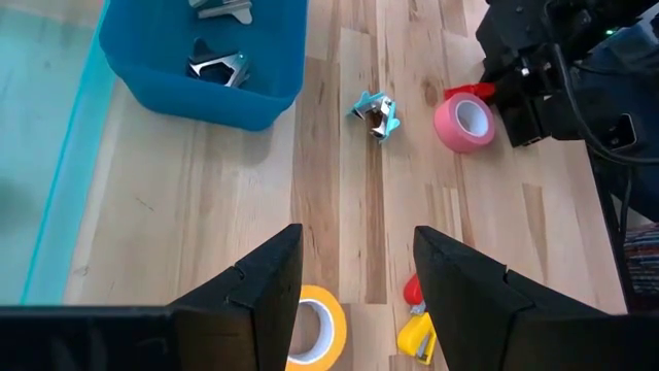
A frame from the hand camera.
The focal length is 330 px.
- the yellow tape at 335,318 → the pink tape at 463,114 length: 253 millimetres
- the pink tape at 463,114_width: 63 millimetres
- the pink tape at 463,114 depth value: 359 millimetres
- range to the yellow tape at 335,318: 240 millimetres
